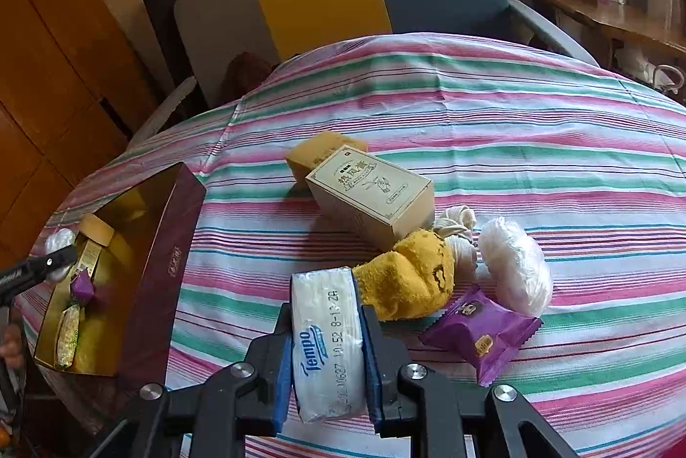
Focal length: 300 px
Which of the purple snack wrapper or the white tissue pack does not have the other one to its left, from the camera's view?
the white tissue pack

Trimming a strip off just one side edge, which side, left or right, would you crop to cut out the white tissue pack but keep the purple snack wrapper?
left

